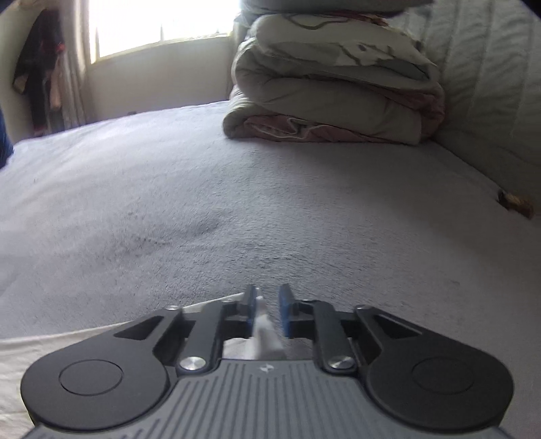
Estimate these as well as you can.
From the camera, how far is the spot at (426,84)? Use a full sentence.
=> In camera coordinates, the spot at (426,84) has a depth of 16.2 inches.
Identify whichever of the spot at (228,309) and the spot at (233,396) lies farther from the camera. Use a full sentence.
=> In terms of distance to the camera, between the spot at (228,309) and the spot at (233,396) the larger belongs to the spot at (228,309).
depth check: the spot at (194,107) vs the spot at (178,200), which is farther
Use a full sentence.
=> Between the spot at (178,200) and the spot at (194,107), the one that lies farther from the camera is the spot at (194,107).
